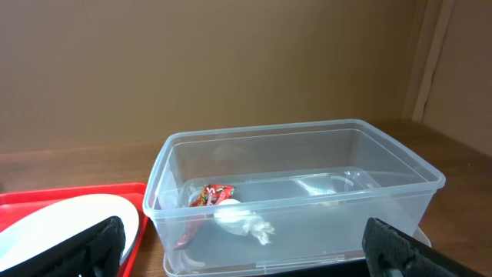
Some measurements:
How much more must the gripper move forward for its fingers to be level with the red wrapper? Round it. Approximately 25 centimeters.
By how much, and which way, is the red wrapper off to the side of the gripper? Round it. Left: 4 centimeters.
